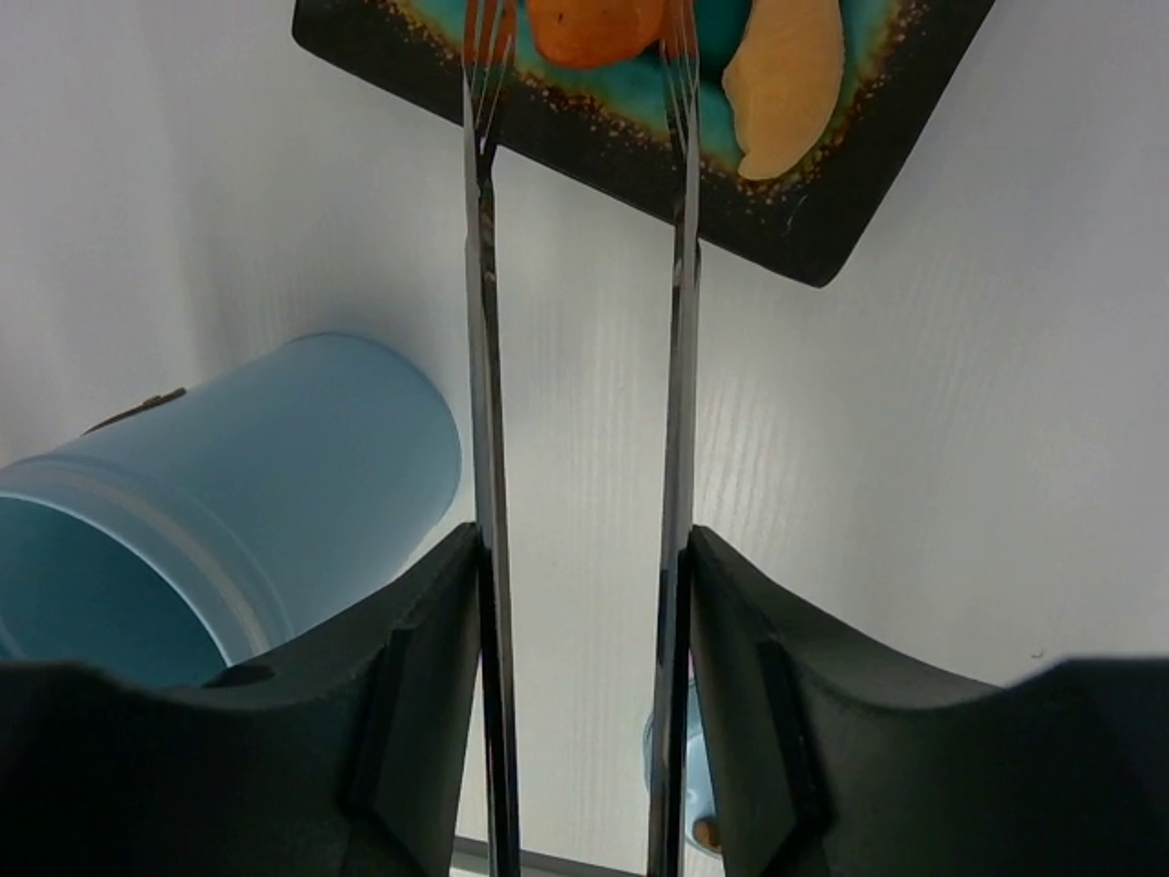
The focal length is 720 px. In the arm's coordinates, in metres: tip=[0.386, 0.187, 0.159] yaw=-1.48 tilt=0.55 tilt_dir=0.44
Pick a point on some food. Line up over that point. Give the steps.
Food: pixel (780, 81)
Spot straight below the gripper: (663, 366)
Gap right in the picture ≈ 0.037 m
Gap up in the picture ≈ 0.099 m
Picture right, in the arm's axes = (cos(yaw), sin(yaw)) = (cos(-1.48), sin(-1.48)) = (0.091, -0.996)
Picture up, in the arm's axes = (-sin(yaw), cos(yaw)) = (0.996, 0.091)
Move = gap right × picture right + gap up × picture up = 0.037 × (0.091, -0.996) + 0.099 × (0.996, 0.091) = (0.102, -0.028) m
New position = tip + move = (0.386, 0.187) + (0.102, -0.028) = (0.488, 0.159) m
Length of the move = √(0.102² + (-0.028)²) = 0.106 m
Lined up before moving (within 0.02 m)? 0.106 ≥ 0.02, so no
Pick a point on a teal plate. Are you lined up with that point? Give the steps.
Teal plate: pixel (587, 123)
Spot straight below the gripper: (663, 366)
Gap right in the picture ≈ -0.025 m
Gap up in the picture ≈ 0.089 m
Picture right, in the arm's axes = (cos(yaw), sin(yaw)) = (cos(-1.48), sin(-1.48)) = (0.091, -0.996)
Picture up, in the arm's axes = (-sin(yaw), cos(yaw)) = (0.996, 0.091)
Move = gap right × picture right + gap up × picture up = -0.025 × (0.091, -0.996) + 0.089 × (0.996, 0.091) = (0.086, 0.033) m
New position = tip + move = (0.386, 0.187) + (0.086, 0.033) = (0.472, 0.220) m
Length of the move = √(0.086² + 0.033²) = 0.092 m
Lined up (within 0.02 m)? 0.092 ≥ 0.02, so no
